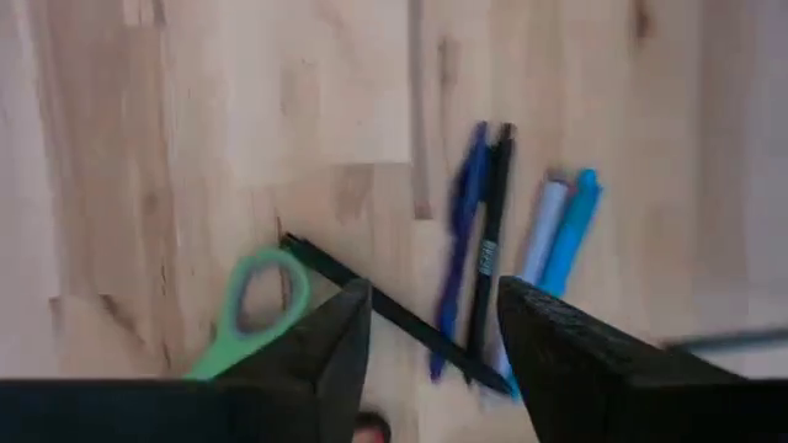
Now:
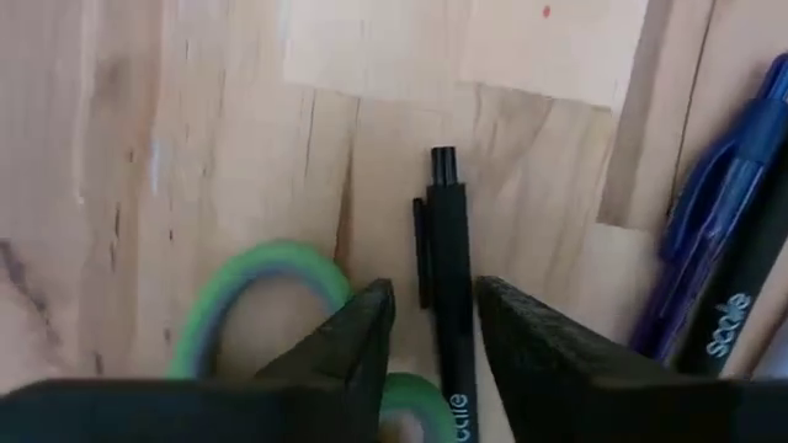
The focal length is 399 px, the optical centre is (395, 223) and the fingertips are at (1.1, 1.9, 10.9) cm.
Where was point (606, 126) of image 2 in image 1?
[406, 171]
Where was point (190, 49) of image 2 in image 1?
[186, 181]
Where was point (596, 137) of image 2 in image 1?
[402, 177]
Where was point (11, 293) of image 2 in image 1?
[114, 321]
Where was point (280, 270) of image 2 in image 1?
[262, 263]
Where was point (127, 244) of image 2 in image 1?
[170, 283]
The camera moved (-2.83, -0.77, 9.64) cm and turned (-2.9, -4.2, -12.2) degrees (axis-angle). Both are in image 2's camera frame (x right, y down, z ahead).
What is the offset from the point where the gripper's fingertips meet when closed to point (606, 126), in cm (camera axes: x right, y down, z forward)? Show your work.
Match in image 1: (406, 171)
Lens distortion: small
Without the rotation = (406, 171) rotated by (2.9, 4.2, 12.2) degrees = (448, 157)
Shift in x = 448 - 606 = -158 px
Pixels from centre = 448 - 395 = 53 px
Depth = (focal length · move right - pixels from centre · move ahead) / shift = (399 · (-2.83) - 53 · 9.64) / (-158) = (-1129.17 - 510.92) / (-158) = -1640.09 / (-158) = 10.4 cm
Right of the camera = (x - centre x) · depth / focal length = (606 - 395) · 10.4 / 399 = 5.5 cm
Down from the camera = (y - centre y) · depth / focal length = (126 - 223) · 10.4 / 399 = -2.5 cm
From the fingertips = (right, down, depth) - fingertips = (5.5, -2.5, 10.4) - (1.1, 1.9, 10.9) = (4.4, -4.4, -0.5) cm
Between the fingers? no
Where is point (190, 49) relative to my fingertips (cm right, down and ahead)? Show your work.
Match in image 1: (186, 181)
Lens distortion: small
Without the rotation = (186, 181) rotated by (2.9, 4.2, 12.2) degrees = (235, 123)
Shift in y = 123 - 49 = 74 px
Pixels from centre = 123 - 223 = -100 px
Depth = (focal length · move down - pixels from centre · move ahead) / shift = (399 · (-0.77) - (-100) · 9.64) / 74 = (-307.23 - (-964)) / 74 = 656.77 / 74 = 8.9 cm
Right of the camera = (x - centre x) · depth / focal length = (190 - 395) · 8.9 / 399 = -4.6 cm
Down from the camera = (y - centre y) · depth / focal length = (49 - 223) · 8.9 / 399 = -3.9 cm
From the fingertips = (right, down, depth) - fingertips = (-4.6, -3.9, 8.9) - (1.1, 1.9, 10.9) = (-5.7, -5.8, -2.0) cm
Between the fingers? no
